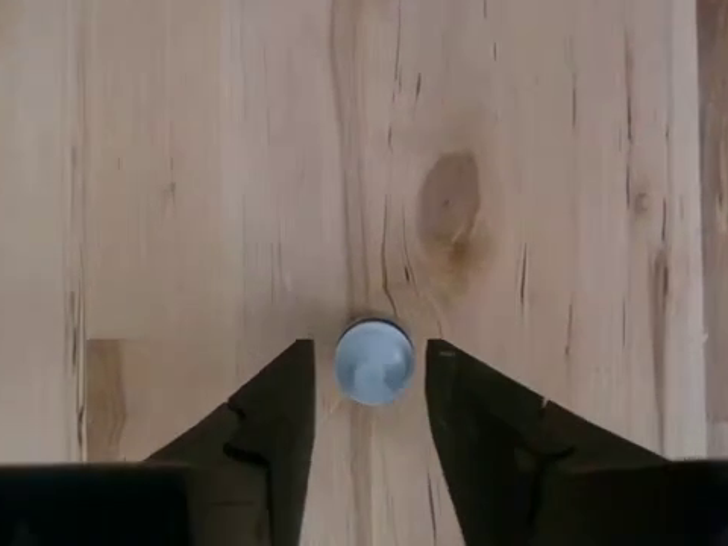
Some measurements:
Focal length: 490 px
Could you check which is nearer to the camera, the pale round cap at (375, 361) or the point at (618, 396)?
The pale round cap at (375, 361).
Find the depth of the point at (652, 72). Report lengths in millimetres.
139mm.
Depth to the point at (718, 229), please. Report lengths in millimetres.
137mm.
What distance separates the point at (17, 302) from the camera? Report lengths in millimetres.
145mm.
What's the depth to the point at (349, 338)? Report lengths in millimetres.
104mm.
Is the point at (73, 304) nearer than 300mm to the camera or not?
Yes.
